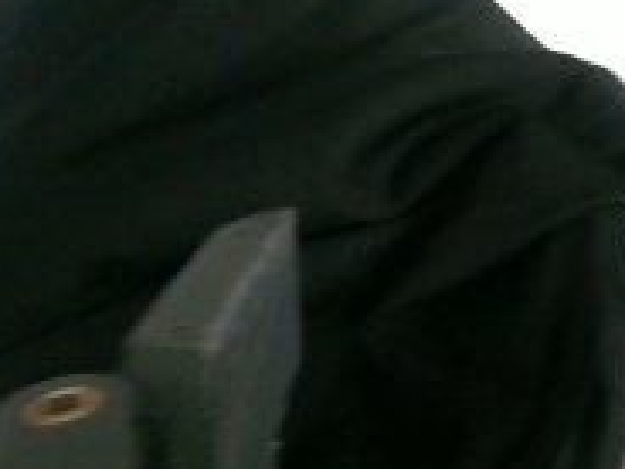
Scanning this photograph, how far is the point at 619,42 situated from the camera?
25.4 centimetres

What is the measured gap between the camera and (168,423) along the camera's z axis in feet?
0.237

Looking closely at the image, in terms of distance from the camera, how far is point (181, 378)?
0.234ft

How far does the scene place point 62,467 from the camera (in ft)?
0.201

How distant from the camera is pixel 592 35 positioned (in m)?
0.253

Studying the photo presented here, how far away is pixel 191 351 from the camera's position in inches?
2.78

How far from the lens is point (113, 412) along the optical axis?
0.067 metres
